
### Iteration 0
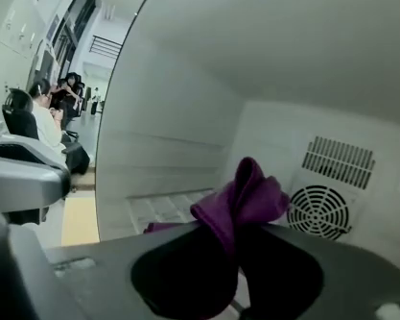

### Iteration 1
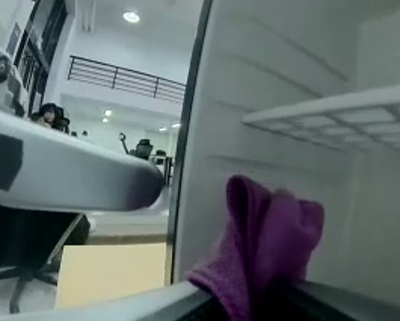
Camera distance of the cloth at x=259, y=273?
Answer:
9.0 cm, roughly.
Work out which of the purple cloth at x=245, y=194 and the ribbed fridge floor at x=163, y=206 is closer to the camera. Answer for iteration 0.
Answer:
That's the purple cloth.
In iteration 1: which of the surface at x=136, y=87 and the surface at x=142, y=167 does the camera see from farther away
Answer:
I'd go with the surface at x=136, y=87.
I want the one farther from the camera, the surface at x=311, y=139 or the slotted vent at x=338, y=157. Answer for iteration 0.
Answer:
Farther: the surface at x=311, y=139
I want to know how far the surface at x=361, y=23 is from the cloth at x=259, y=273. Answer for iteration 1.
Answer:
approx 32.9 cm
